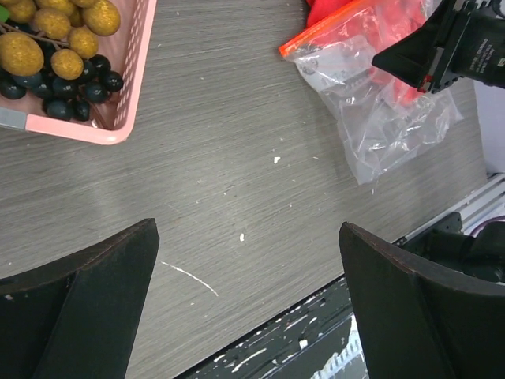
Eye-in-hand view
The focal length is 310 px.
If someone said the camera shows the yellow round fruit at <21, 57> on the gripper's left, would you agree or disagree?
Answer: agree
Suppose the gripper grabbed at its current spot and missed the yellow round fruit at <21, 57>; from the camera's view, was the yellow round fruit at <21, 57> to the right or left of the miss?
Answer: left
